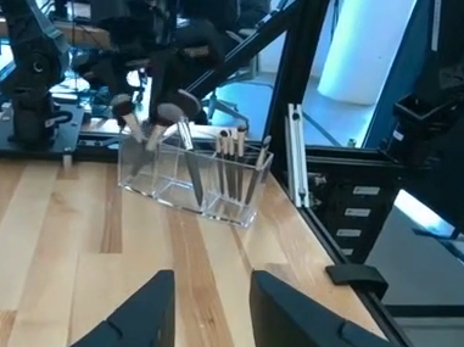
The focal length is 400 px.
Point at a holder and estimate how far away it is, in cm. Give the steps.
Location: (178, 175)
Edges: (119, 155), (262, 189)
Size in the image = √((262 − 119)² + (189 − 155)²) = 147 px
Actual size ≈ 18.7 cm
Depth = focal length × actual size / size in the image = 400 × 18.7 / 147 = 50.9 cm
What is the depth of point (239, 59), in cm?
54.4
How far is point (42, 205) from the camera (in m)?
0.472
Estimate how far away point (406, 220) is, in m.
2.359
